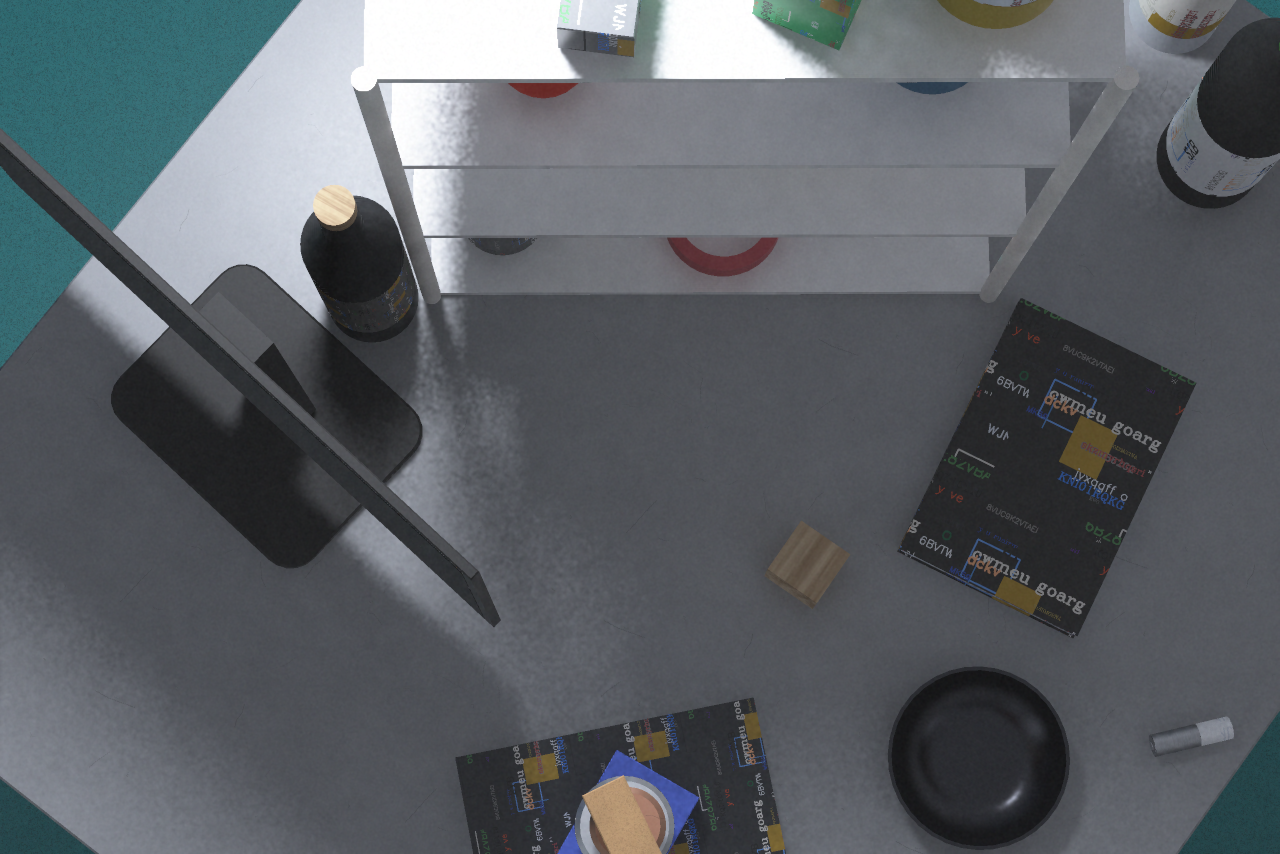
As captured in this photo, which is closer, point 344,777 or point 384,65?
point 384,65

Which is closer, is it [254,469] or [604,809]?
[604,809]

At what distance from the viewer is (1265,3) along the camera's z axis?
3.031 meters

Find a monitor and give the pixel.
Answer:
(237, 432)

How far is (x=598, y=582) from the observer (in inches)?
83.28

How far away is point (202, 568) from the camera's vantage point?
211.4cm

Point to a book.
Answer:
(1047, 468)

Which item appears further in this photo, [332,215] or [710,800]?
[710,800]

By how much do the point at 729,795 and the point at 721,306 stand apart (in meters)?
0.403

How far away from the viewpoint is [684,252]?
212.9cm

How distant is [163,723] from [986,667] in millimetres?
663

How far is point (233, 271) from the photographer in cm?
214.7

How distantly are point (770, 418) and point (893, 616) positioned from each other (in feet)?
0.627

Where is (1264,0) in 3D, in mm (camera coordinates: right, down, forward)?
(729, -498, 3031)

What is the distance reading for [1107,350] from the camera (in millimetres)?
2132

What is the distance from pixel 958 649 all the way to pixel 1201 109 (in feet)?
1.548

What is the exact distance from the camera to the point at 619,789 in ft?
5.558

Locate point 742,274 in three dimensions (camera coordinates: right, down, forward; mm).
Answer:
(85, -126, 2151)

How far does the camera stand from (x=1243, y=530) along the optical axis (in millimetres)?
2127
